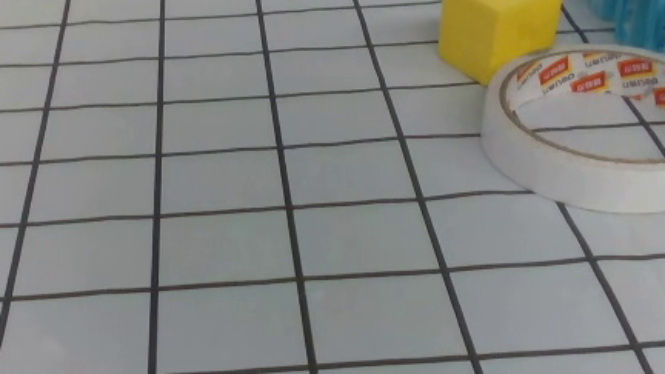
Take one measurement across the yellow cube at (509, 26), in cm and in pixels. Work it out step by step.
Physical size ≈ 5.0 cm
Edge pixels: (441, 19), (556, 31)
Apparent size = √((556 - 441)² + (31 - 19)²) = 116 px
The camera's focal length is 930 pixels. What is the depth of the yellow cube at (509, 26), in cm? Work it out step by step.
Distance from the camera = focal length × physical size / apparent size = 930 × 5.0 / 116 = 40.1 cm
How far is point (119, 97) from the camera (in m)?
0.422
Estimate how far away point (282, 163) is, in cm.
37.6
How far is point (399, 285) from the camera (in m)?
0.317
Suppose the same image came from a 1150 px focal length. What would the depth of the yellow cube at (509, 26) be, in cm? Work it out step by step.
Distance from the camera = focal length × physical size / apparent size = 1150 × 5.0 / 116 = 49.6 cm
